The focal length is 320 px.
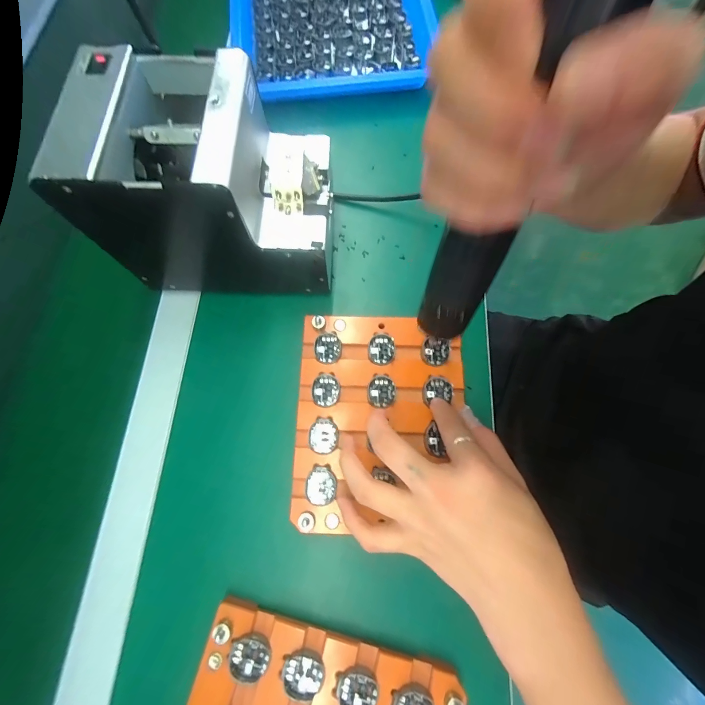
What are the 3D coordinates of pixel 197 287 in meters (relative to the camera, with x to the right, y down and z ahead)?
(-0.155, -0.065, 0.323)

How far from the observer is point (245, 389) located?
0.466 m

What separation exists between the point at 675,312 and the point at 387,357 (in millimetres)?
269

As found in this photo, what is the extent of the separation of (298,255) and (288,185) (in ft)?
0.197

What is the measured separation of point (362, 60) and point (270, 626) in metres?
0.624

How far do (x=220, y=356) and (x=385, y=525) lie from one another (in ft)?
1.110

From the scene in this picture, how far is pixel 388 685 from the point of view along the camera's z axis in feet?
0.760

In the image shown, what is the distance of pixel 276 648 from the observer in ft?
0.780

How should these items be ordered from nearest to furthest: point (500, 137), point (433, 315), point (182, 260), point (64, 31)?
point (500, 137) < point (433, 315) < point (182, 260) < point (64, 31)

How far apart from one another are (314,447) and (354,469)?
0.065m

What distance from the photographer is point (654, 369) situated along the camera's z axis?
312mm

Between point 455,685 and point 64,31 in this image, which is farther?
point 64,31

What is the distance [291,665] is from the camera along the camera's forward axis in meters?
0.233

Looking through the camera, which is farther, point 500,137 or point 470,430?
point 470,430

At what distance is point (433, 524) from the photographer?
0.198 meters

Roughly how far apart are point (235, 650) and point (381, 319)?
284 millimetres

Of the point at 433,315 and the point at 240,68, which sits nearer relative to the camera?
the point at 433,315

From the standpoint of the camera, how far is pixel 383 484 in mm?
217

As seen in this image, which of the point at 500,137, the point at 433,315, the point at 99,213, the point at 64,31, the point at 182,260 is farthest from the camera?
the point at 64,31

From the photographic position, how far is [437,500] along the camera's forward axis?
19.9 centimetres

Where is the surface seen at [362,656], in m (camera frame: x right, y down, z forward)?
(0.008, 0.221, 0.236)

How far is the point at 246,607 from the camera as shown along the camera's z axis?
0.248 m

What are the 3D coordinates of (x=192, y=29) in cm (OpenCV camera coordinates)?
(-30.6, -61.7, 61.8)
